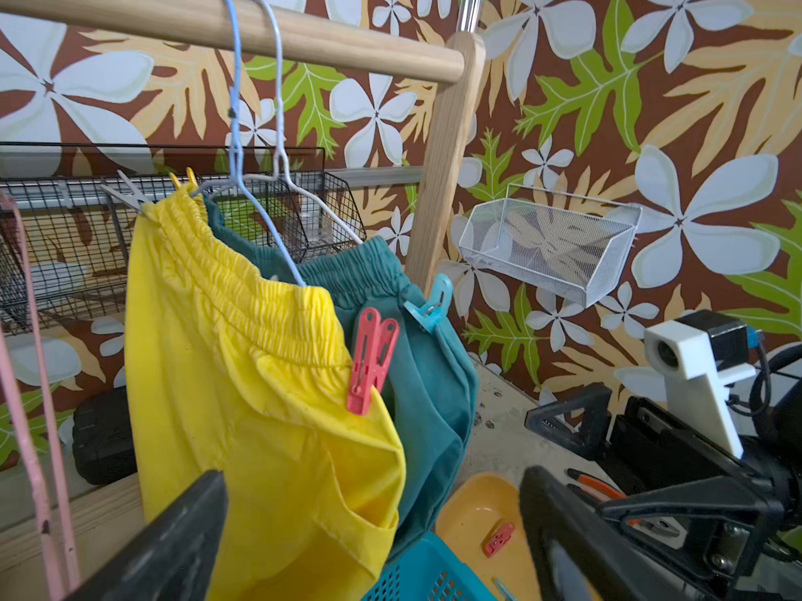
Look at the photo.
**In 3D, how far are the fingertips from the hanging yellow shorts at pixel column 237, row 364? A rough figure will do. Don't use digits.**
Nineteen centimetres.

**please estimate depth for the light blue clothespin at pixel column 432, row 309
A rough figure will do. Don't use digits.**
Twenty-one centimetres.

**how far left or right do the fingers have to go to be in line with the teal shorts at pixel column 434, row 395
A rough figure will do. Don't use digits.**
Right by four centimetres.

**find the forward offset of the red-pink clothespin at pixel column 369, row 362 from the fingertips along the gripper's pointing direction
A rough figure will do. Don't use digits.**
Nine centimetres.

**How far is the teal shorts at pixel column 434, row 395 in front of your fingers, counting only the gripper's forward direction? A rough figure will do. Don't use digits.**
Eleven centimetres.

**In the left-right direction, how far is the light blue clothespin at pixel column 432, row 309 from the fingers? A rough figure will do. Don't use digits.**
Right by three centimetres.

